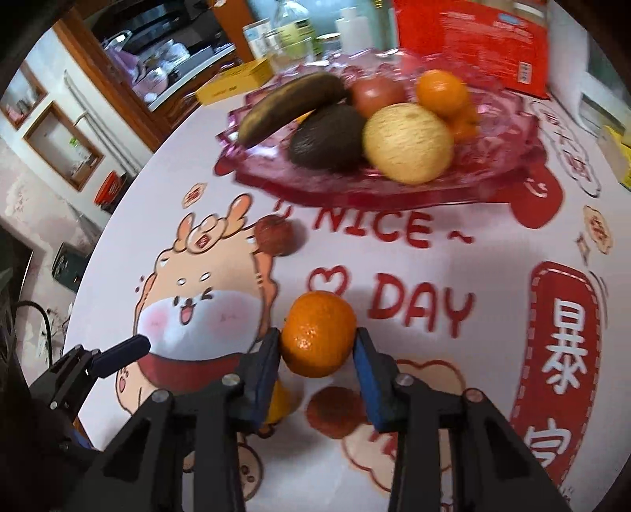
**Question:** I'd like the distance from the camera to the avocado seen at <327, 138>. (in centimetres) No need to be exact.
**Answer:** approx. 16 centimetres

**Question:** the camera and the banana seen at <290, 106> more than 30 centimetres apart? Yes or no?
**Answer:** no

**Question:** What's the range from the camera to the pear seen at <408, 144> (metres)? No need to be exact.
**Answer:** approx. 0.13 metres

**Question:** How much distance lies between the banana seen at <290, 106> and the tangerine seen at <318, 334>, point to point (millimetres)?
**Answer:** approx. 154 millimetres

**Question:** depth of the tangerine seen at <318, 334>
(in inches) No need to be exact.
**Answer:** approx. 4 inches

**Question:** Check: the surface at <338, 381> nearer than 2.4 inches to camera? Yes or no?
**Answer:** no

